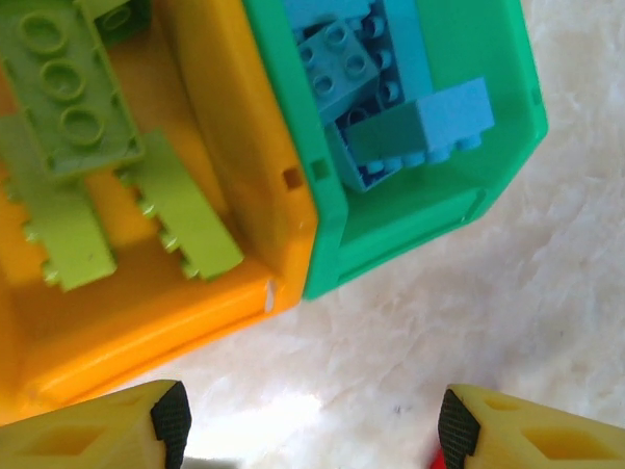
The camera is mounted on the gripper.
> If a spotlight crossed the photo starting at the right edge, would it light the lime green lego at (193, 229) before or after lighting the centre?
After.
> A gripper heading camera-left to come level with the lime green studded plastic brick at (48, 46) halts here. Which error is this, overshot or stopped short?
Stopped short.
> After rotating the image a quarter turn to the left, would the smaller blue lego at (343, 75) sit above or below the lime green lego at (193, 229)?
Above.
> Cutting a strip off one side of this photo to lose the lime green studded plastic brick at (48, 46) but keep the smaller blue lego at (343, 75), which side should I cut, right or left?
Left.
